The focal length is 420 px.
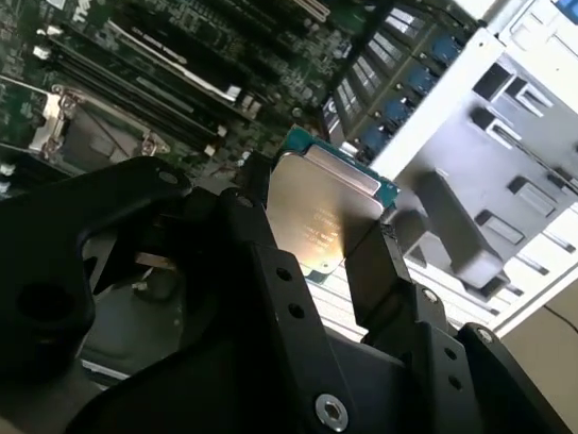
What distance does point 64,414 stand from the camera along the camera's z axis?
0.06m

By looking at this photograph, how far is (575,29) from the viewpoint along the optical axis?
355 mm

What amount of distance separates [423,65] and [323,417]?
0.22m

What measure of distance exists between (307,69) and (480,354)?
291 mm

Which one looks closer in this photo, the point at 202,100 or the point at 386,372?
the point at 386,372

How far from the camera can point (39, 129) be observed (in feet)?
1.19

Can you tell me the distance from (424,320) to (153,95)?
1.053 ft

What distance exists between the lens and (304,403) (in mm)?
60

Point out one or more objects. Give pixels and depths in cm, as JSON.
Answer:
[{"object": "cpu", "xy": [322, 216], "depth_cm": 14.3}]

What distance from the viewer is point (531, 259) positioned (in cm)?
48.5

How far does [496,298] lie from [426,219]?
0.573 feet

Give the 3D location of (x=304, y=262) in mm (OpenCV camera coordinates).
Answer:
(6, 17, 154)

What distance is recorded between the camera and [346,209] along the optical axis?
14.3 cm

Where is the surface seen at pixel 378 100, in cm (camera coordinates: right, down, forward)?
(5.4, -7.0, 25.3)

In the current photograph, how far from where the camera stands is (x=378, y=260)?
0.14 m

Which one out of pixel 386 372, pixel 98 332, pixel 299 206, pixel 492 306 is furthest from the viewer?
pixel 492 306

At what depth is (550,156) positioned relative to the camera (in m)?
0.41

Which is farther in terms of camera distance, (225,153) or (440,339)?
(225,153)
